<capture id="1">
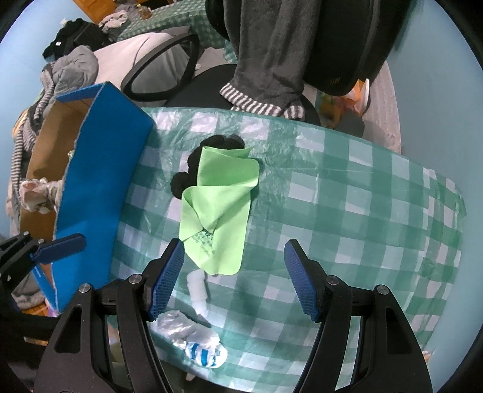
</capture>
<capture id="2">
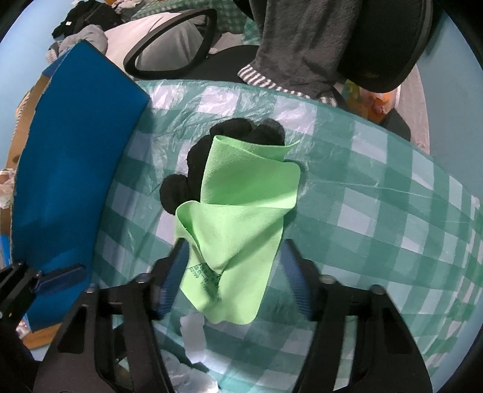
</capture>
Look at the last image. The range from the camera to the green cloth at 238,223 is 11.0cm.
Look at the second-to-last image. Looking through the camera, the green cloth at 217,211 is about 18.6cm away.
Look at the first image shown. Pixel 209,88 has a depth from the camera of 51.5cm.
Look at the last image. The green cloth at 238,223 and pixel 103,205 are 16.3cm apart.
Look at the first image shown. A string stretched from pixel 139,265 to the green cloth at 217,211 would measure 14.9cm.
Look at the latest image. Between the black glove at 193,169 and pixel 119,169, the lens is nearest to the black glove at 193,169.
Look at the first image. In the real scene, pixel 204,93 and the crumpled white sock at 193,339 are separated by 59.8cm, point to point.
